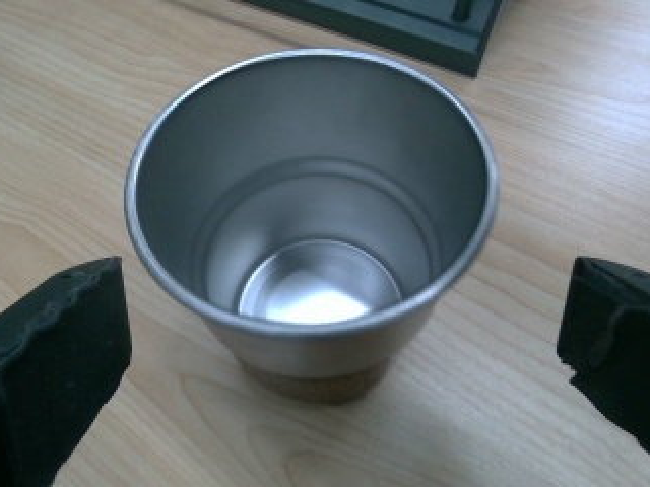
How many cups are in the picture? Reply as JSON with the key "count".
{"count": 1}
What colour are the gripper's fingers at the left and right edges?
Black
Hey, which is nearer the camera, the surface at (419, 98) or the surface at (330, 412)?
surface at (419, 98)
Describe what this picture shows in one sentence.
An empty metal cup stands on a light wood-grain surface between two dark gripper fingers, with part of a dark flat object behind it.
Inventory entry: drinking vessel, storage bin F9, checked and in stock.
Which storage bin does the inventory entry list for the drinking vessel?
F9
